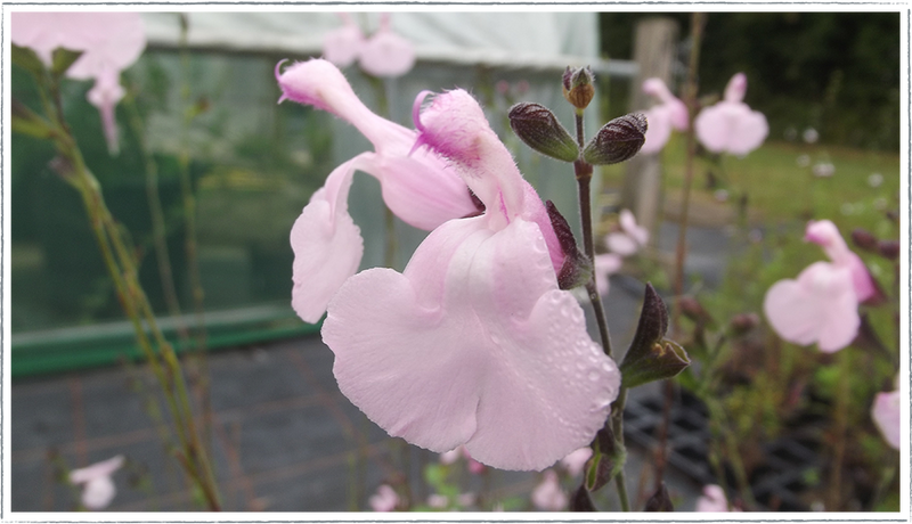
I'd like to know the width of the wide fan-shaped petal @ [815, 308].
1.9 centimetres.

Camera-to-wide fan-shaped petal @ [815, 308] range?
16.0 centimetres.

